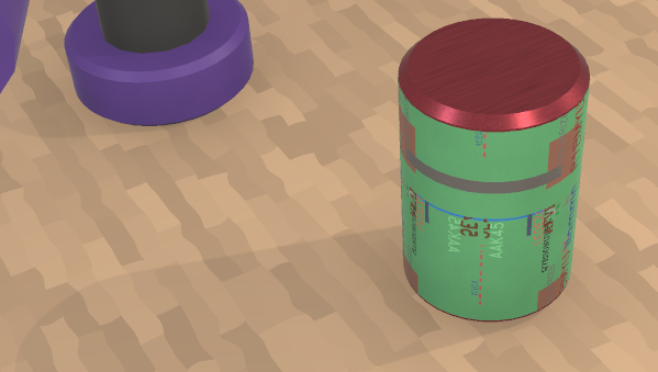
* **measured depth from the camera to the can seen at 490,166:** 0.440 m
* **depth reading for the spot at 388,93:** 0.631 m
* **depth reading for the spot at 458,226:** 0.464 m
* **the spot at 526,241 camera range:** 0.467 m
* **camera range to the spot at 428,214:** 0.471 m
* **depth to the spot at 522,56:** 0.457 m
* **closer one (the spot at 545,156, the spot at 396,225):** the spot at 545,156
